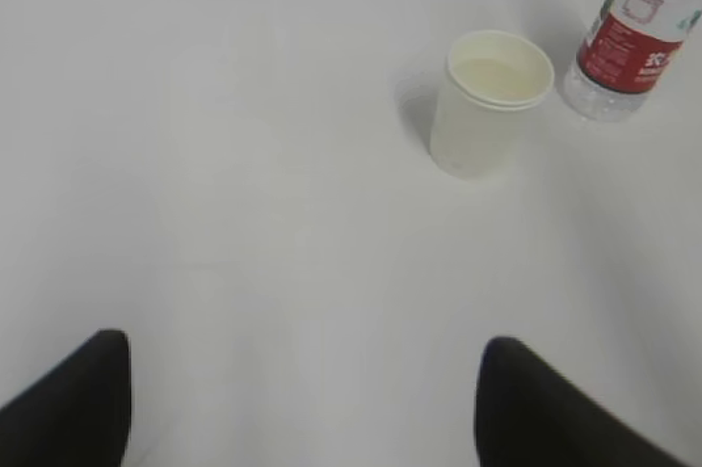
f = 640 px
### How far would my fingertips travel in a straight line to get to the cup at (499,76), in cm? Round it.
34

